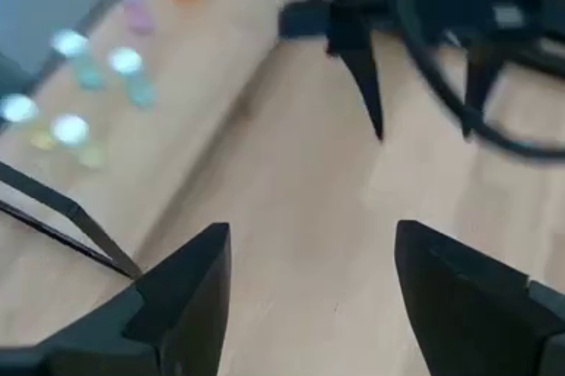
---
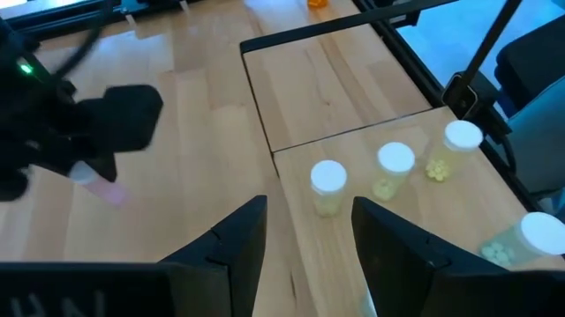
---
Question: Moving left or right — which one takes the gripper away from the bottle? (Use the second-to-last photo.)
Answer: right

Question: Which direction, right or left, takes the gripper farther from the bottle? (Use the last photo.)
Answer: left

